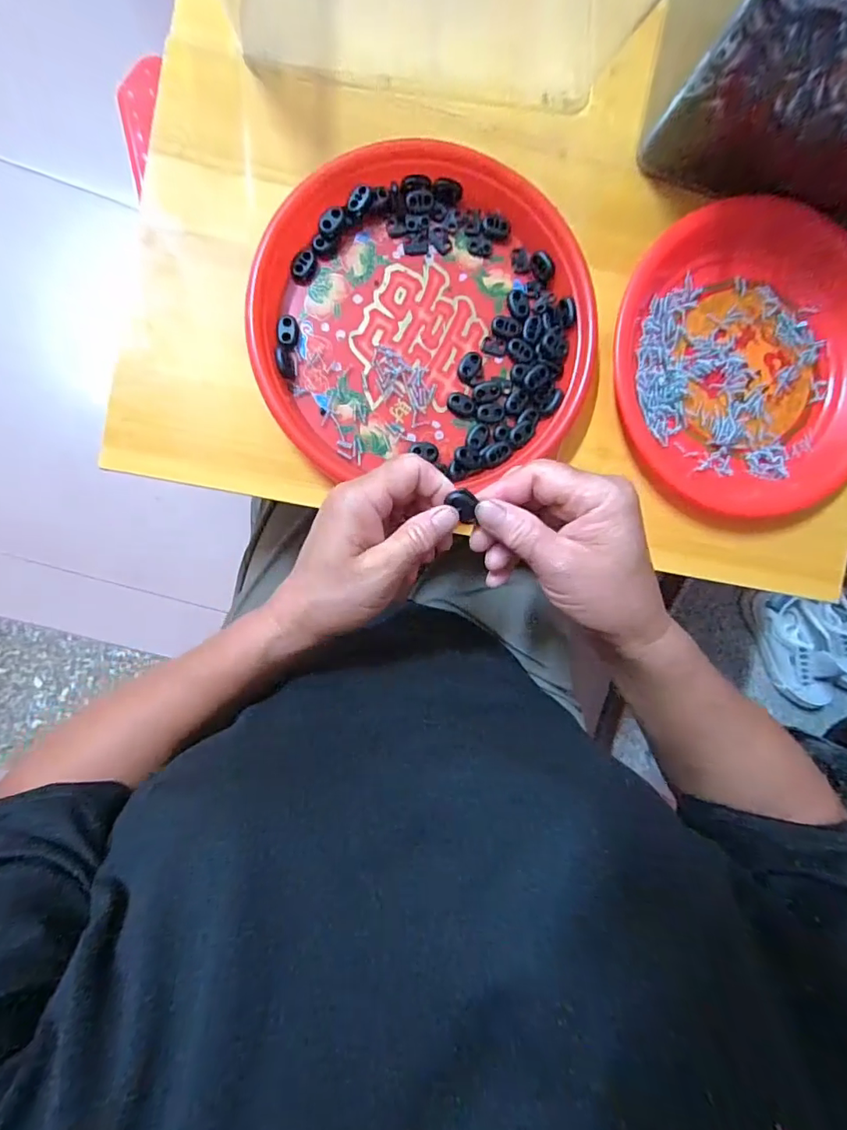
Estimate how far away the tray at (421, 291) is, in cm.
34.6
